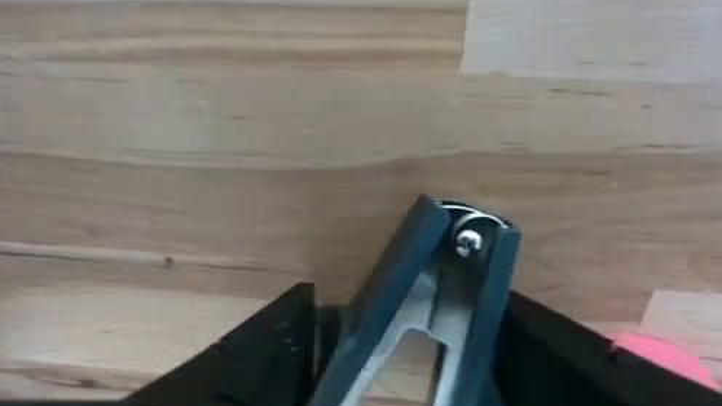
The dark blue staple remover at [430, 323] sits 93 mm from the camera.
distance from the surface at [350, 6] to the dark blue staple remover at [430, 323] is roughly 60 mm
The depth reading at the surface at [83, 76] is 92 mm.
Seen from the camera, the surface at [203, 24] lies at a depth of 85 mm.
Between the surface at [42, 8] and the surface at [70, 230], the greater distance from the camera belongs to the surface at [70, 230].
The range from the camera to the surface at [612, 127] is 87 mm.
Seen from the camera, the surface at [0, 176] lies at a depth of 107 mm.
